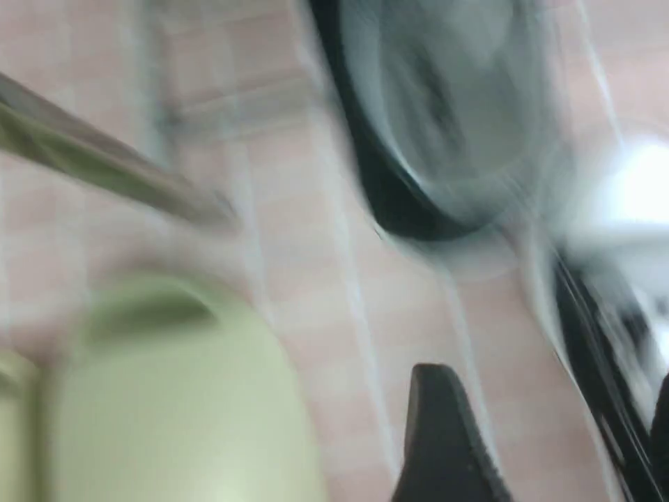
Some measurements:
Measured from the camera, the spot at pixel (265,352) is 288 mm away.
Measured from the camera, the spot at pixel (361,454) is 309 mm away.
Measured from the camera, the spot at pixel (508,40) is 197 mm away.
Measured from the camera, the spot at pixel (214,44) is 356 mm away.
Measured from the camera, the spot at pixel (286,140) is 341 mm away.
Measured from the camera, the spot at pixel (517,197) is 200 mm away.
